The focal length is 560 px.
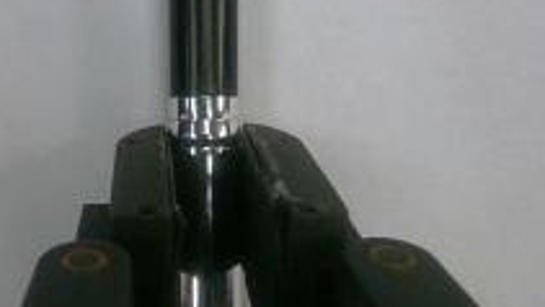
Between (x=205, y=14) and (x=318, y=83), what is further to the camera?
(x=318, y=83)

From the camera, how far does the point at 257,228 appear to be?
0.084 meters

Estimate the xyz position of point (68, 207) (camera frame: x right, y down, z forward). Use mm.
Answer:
(-40, 11, 106)

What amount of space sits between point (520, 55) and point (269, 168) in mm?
62

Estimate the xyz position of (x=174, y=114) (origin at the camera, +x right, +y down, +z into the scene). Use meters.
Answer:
(-0.016, -0.006, 0.089)

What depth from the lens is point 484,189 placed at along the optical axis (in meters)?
0.119

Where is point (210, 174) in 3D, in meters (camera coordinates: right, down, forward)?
(-0.010, 0.003, 0.088)

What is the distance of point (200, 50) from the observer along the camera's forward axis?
0.086m

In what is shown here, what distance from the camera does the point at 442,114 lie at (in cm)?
11.7

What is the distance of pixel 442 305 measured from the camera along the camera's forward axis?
6.6 cm

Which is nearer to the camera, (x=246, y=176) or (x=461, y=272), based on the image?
(x=246, y=176)

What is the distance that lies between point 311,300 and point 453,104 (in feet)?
0.189

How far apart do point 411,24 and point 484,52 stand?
1.5 cm

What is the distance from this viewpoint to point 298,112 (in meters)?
0.112

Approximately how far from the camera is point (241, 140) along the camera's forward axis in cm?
9.3

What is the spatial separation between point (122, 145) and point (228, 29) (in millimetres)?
25

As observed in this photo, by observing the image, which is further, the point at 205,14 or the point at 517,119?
the point at 517,119

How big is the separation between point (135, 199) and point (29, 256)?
45 mm

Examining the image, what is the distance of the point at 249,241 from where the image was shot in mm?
87

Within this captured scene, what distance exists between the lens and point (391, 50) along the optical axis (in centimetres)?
11.4
